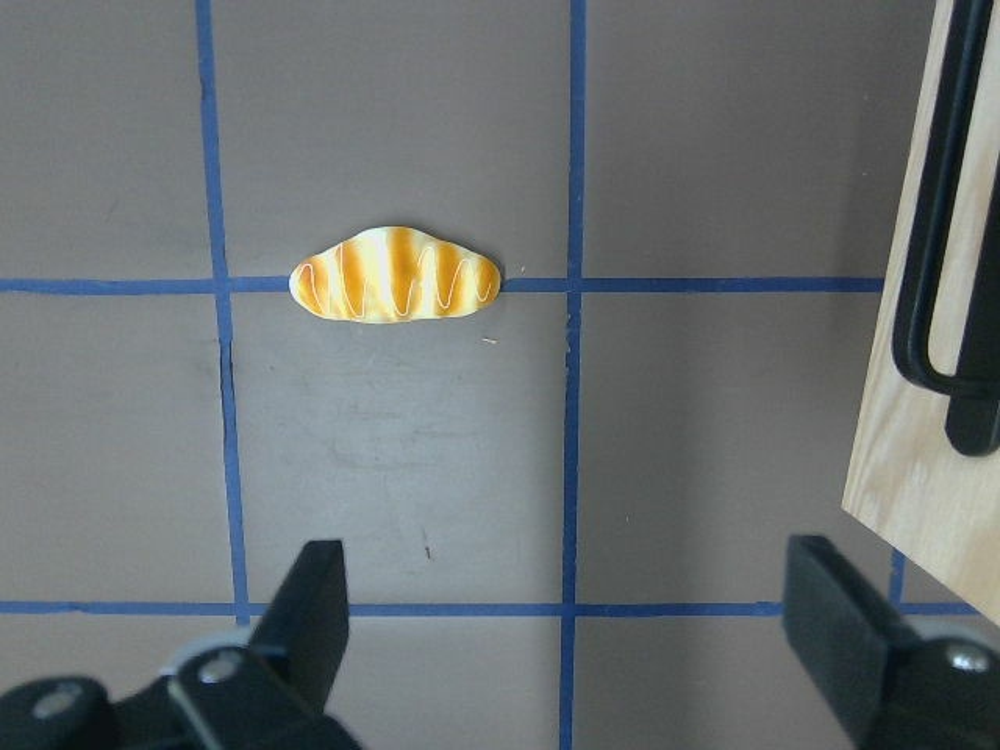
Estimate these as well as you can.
Gripper vs the handle at (922, 303) in the camera picture: move up or move down to point straight at it?
=> up
What lateral offset do the fingertips have to make up to be aligned with the handle at (922, 303)? Give it in centimeters. A rough figure will do.
=> 13 to the right
Report the depth value at the handle at (922, 303). Give it in centimeters. A rough figure will do. Just the number.
=> 26
